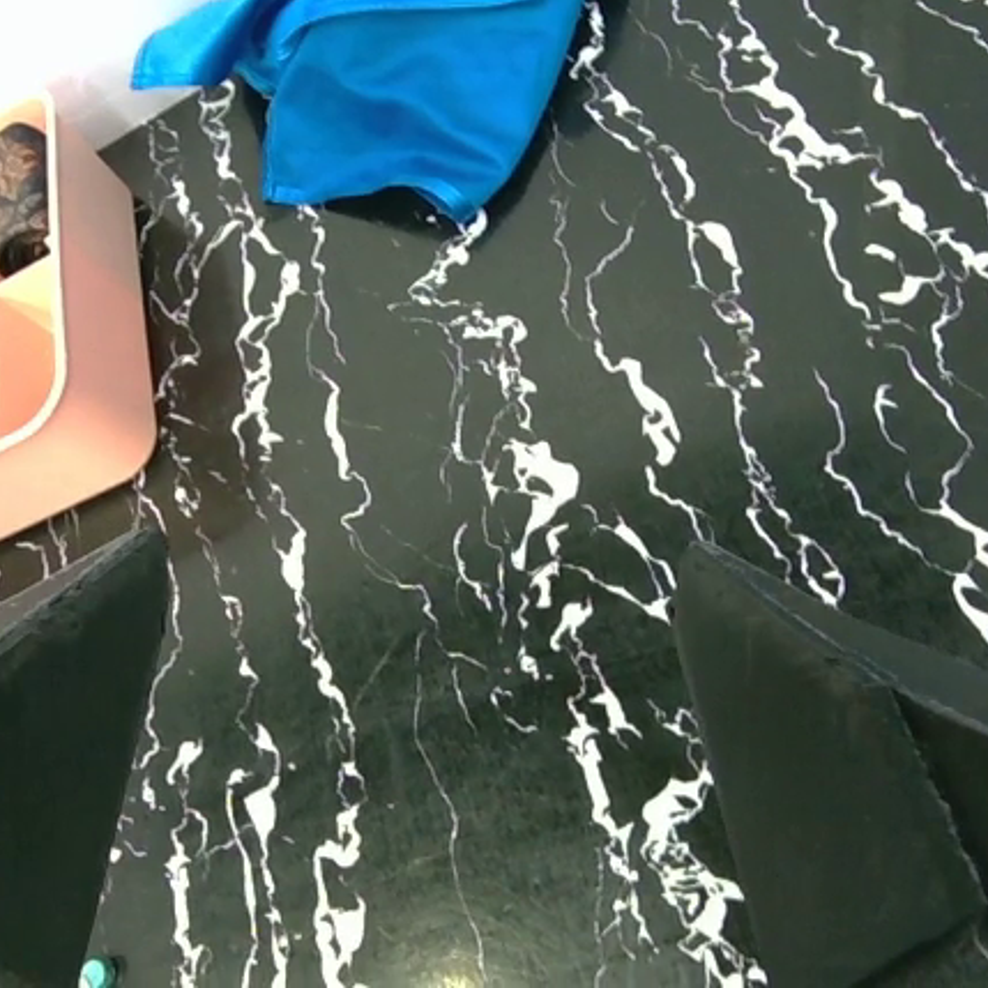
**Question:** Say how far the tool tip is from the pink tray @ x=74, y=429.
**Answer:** Approx. 32.5 centimeters.

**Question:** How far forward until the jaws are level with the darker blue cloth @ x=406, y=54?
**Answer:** Approx. 36.2 centimeters.

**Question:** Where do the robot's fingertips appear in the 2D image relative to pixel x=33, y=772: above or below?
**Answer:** Above.

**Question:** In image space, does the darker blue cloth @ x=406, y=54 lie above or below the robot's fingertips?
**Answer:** Above.

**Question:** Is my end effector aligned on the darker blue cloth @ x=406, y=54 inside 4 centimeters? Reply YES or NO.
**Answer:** NO.

